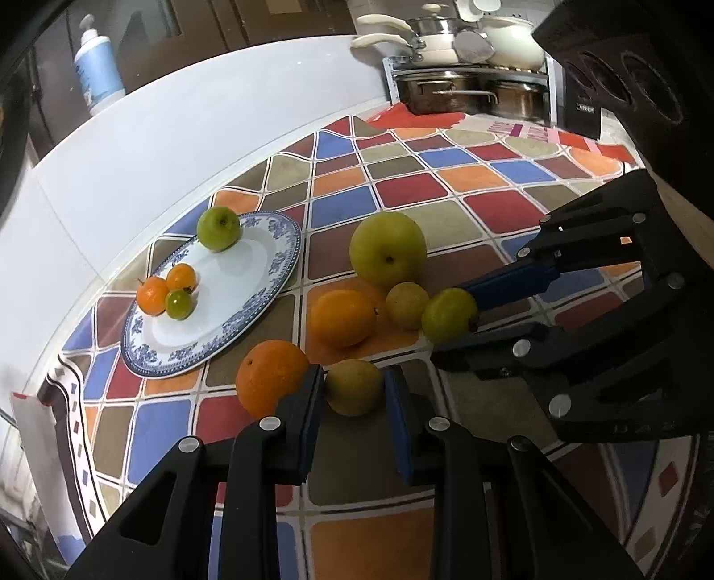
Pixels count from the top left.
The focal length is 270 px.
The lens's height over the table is 13.0 cm.
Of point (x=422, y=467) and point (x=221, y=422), point (x=221, y=422) is lower.
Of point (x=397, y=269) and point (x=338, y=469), point (x=397, y=269) is higher.
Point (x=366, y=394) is 1.9 cm above the table.
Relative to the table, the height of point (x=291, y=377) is 2.6 cm.
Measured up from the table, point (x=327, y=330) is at 2.0 cm.
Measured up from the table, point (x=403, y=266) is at 2.6 cm.
